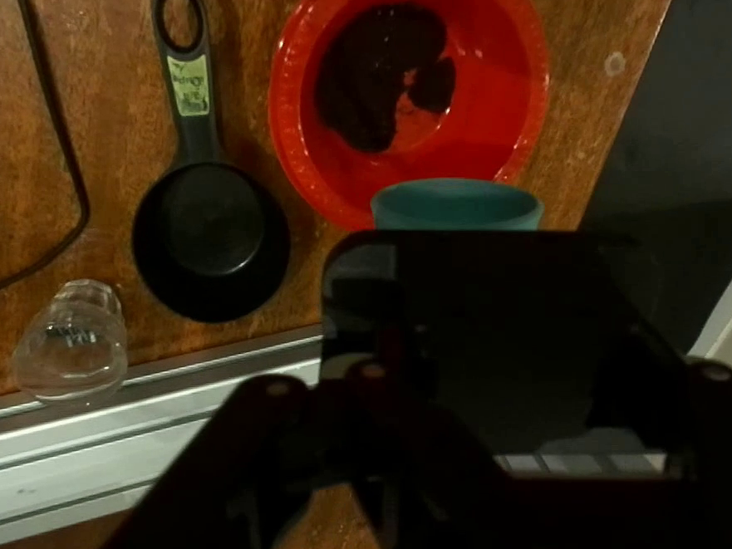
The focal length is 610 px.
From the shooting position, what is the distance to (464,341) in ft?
0.472

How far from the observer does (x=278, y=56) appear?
0.284 m

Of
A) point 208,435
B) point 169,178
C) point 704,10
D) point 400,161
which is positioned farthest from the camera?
point 704,10

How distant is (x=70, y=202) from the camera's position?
33.1 centimetres

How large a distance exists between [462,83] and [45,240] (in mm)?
246

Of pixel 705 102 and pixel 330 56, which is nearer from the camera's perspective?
pixel 330 56

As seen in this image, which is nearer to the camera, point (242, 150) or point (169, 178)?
point (169, 178)

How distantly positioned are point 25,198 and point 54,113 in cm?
5.1

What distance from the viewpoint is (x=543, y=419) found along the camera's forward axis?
5.80 inches

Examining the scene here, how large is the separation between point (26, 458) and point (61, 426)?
3.1cm

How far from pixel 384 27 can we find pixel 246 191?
11.6cm

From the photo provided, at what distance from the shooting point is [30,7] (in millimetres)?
287

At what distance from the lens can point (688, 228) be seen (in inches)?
59.72

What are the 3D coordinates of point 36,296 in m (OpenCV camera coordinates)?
(-0.184, 0.013, 0.350)

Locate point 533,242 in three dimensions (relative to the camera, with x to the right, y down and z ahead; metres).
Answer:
(0.045, -0.009, 0.163)

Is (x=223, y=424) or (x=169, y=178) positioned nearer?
(x=223, y=424)

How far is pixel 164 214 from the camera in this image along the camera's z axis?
0.340 metres

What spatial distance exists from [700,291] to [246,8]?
5.375 ft

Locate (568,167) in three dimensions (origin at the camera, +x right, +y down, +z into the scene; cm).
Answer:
(13.6, -7.2, 40.4)

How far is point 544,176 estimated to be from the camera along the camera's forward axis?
0.403 m

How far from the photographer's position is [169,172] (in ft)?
0.977

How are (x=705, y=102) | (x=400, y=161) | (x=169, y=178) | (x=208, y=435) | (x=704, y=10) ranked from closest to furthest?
(x=208, y=435)
(x=169, y=178)
(x=400, y=161)
(x=704, y=10)
(x=705, y=102)

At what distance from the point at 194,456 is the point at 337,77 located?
0.267 m
